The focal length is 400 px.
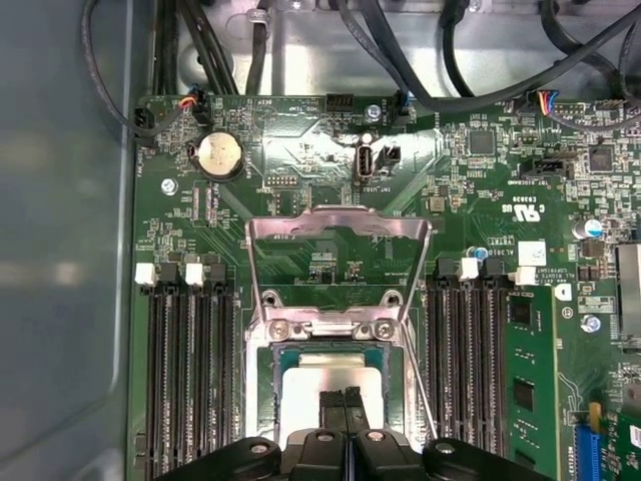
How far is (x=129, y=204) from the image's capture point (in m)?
0.180

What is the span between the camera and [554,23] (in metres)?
0.179

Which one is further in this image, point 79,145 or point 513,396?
point 513,396

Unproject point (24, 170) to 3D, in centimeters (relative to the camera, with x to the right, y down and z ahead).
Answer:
(-8.6, -2.2, 11.6)

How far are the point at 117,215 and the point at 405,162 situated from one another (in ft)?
0.431

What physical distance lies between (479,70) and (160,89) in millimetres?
163

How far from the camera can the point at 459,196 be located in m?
0.186

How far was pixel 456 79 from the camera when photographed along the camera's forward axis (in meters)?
0.196

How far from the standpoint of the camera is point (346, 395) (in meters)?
0.153

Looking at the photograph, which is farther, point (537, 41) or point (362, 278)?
point (537, 41)

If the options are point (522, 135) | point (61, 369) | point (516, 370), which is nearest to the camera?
point (61, 369)

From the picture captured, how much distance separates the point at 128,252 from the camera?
0.178m

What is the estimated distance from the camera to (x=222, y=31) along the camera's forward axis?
20.7 cm

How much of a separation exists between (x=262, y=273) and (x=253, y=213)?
27mm

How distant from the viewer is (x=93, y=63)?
0.481 ft

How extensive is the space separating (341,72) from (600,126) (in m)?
0.124

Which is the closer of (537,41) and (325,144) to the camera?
(325,144)

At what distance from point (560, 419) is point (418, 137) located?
0.476 feet

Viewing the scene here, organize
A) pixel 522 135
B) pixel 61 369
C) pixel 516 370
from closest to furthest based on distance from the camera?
pixel 61 369 < pixel 516 370 < pixel 522 135

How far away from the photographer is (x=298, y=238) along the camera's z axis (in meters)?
0.182

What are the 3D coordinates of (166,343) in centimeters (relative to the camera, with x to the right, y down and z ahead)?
(-6.7, 4.3, 17.5)

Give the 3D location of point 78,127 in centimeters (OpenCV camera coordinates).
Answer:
(-8.7, -4.3, 14.3)

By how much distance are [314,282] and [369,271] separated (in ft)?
0.083
